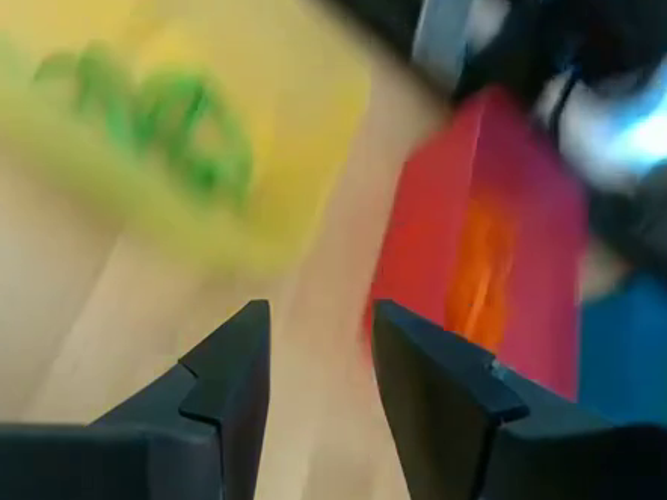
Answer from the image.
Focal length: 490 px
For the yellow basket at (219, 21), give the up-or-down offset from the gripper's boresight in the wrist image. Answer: 8.1 cm up.
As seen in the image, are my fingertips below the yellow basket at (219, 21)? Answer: Yes.
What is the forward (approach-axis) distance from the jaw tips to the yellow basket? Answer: ~22.1 cm.
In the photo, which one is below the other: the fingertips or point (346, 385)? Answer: Point (346, 385).
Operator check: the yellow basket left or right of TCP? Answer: Left.
